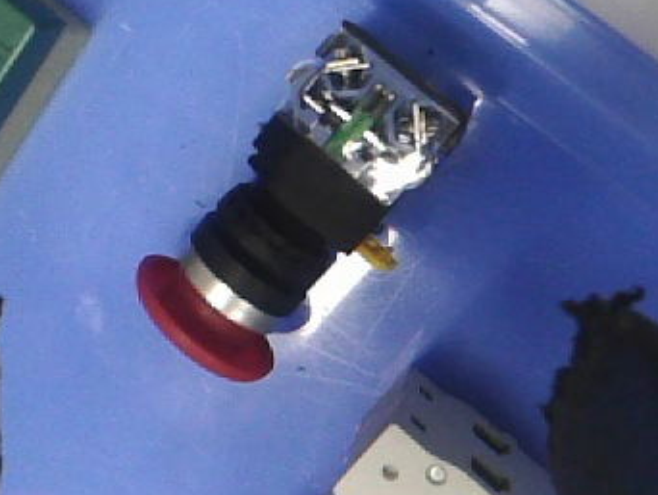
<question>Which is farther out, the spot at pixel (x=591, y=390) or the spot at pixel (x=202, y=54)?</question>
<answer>the spot at pixel (x=202, y=54)</answer>
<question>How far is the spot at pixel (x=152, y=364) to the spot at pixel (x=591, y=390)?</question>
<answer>15.3 cm</answer>
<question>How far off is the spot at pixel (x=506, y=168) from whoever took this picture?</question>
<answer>22.1 cm</answer>
